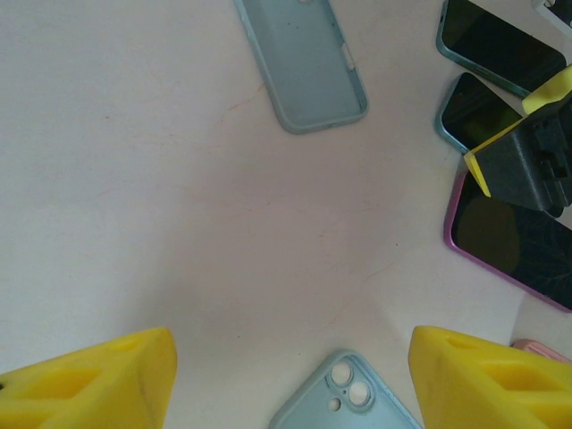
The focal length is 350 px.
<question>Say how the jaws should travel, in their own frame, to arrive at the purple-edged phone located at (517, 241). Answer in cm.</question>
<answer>Go 19 cm right, 7 cm down and 18 cm forward.</answer>
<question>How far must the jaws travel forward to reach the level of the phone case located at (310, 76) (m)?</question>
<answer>0.22 m forward.</answer>
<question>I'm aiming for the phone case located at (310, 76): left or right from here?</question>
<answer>Going by the photo, right.</answer>
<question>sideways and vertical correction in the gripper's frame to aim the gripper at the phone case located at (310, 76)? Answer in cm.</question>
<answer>The sideways and vertical offset from the gripper's axis to the phone case located at (310, 76) is 2 cm right and 5 cm up.</answer>
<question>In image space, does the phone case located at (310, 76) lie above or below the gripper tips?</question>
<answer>The phone case located at (310, 76) appears above the gripper tips in the picture.</answer>
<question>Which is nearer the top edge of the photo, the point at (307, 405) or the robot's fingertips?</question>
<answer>The robot's fingertips are nearer the top of the photo than the point at (307, 405).</answer>
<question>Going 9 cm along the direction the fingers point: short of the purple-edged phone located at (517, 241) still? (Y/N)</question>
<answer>Y</answer>
